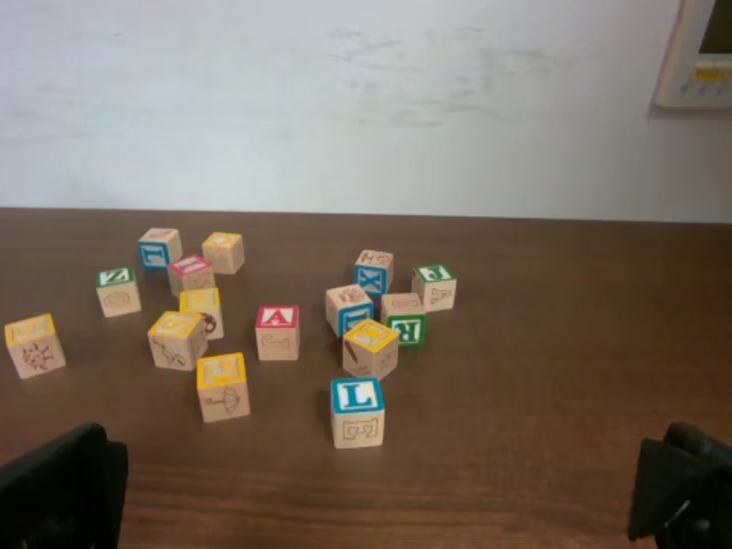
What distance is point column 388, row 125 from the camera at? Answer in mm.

586 millimeters

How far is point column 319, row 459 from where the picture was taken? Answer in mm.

299 millimeters

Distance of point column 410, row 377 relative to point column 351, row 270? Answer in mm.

169 millimeters

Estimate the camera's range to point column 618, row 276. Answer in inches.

20.0 inches

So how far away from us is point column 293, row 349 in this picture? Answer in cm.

37.7 centimeters

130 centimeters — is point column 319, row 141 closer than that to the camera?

yes

